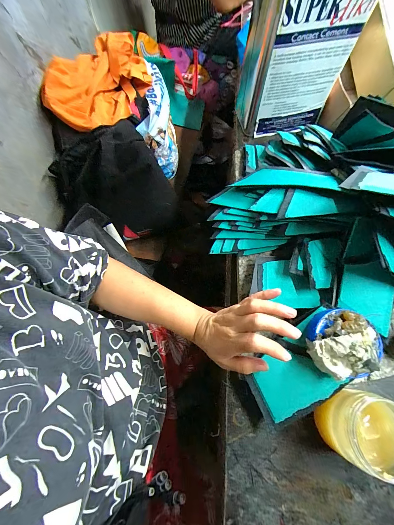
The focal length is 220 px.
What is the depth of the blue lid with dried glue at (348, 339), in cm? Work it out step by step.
Endpoints: (306, 344), (382, 344)
Real size: about 8.6 cm
Size in pixels = 382 - 306 = 76 px
Depth = focal length * real size / size in pixels = 220 * 8.6 / 76 = 24.9 cm
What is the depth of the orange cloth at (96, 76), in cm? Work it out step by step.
Endpoints: (45, 108), (144, 61)
Real size: about 27.2 cm
Size in pixels = sqrt((144 - 45)^2 + (108 - 61)^2) = 110 px
Depth = focal length * real size / size in pixels = 220 * 27.2 / 110 = 54.4 cm
